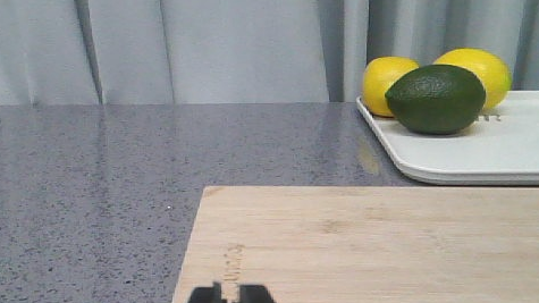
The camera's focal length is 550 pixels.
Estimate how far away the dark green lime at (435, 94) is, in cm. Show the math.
True span ≈ 6.3 cm
Endpoints: (435, 65), (435, 134)
Span in the image = 134 - 65 = 69 px
Distance from the camera = focal length · true span / span in the image = 550 · 6.3 / 69 = 50.2 cm
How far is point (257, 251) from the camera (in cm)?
29.9
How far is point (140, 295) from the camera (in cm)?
29.1
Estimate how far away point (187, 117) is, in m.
0.630
